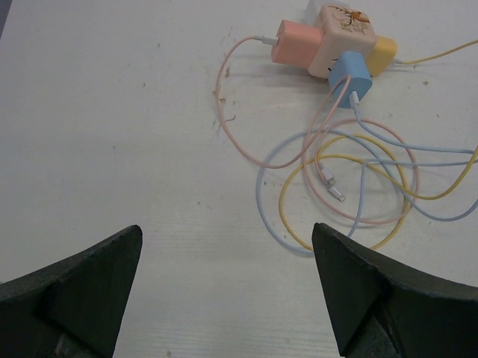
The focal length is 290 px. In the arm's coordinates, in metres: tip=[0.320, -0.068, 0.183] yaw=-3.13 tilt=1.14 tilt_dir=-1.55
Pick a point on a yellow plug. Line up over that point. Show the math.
Yellow plug: pixel (382, 55)
Spot straight below the gripper: (237, 251)
Offset right in the picture ≈ 0.170 m
Offset up in the picture ≈ 0.219 m
Picture right, in the arm's axes = (cos(yaw), sin(yaw)) = (cos(-3.13), sin(-3.13)) = (-1.000, -0.012)
Picture up, in the arm's axes = (-sin(yaw), cos(yaw)) = (0.012, -1.000)
Move = offset right * picture right + offset up * picture up = 0.170 * (-1.000, -0.012) + 0.219 * (0.012, -1.000) = (-0.167, -0.221) m
Goal = tip + move = (0.320, -0.068) + (-0.167, -0.221) = (0.153, -0.289) m
Distance to move = sqrt((-0.167)^2 + (-0.221)^2) = 0.277 m
Lined up already (within 0.02 m)? 0.277 >= 0.02, so no
